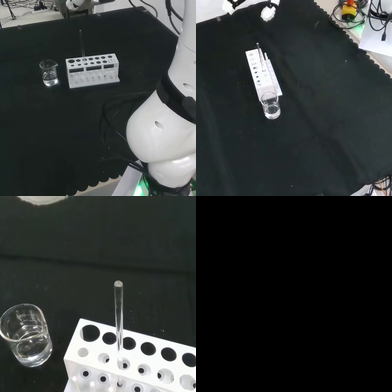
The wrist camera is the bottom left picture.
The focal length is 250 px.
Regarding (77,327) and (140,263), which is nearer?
(77,327)

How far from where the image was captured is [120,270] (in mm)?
573

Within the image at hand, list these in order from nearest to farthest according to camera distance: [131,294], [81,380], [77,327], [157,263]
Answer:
1. [77,327]
2. [81,380]
3. [131,294]
4. [157,263]

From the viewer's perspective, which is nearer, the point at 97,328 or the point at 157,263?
the point at 97,328

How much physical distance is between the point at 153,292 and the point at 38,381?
0.938ft

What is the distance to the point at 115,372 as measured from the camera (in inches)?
13.08

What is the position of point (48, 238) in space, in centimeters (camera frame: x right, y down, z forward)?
(-12.7, -14.5, 64.6)

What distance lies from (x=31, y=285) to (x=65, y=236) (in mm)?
179

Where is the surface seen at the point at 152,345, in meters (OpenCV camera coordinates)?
(0.080, 0.077, 0.369)

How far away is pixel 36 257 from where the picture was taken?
1.973 ft

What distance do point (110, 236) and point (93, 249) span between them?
0.218 ft

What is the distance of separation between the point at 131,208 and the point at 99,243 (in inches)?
6.95

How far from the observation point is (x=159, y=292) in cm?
53.0

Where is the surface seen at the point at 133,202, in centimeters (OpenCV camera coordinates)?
(10.5, -27.0, 74.4)

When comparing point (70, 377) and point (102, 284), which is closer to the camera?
point (70, 377)

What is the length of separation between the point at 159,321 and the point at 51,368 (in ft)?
0.716

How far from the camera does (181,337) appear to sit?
46.4 centimetres

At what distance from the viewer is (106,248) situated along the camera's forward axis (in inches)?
24.37

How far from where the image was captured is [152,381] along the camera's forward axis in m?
0.326

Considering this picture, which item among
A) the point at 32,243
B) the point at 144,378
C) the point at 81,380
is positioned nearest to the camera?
the point at 144,378

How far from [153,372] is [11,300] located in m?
0.327

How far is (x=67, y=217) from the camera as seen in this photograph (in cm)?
70.2

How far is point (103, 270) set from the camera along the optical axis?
0.573 meters
